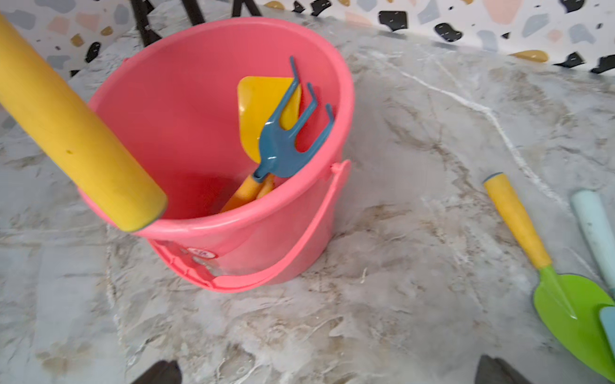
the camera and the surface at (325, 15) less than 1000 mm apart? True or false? true
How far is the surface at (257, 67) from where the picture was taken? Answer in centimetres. 33.1
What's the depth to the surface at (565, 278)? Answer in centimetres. 30.0
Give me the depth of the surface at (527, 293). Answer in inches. 11.9
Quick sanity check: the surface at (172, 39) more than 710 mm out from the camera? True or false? false
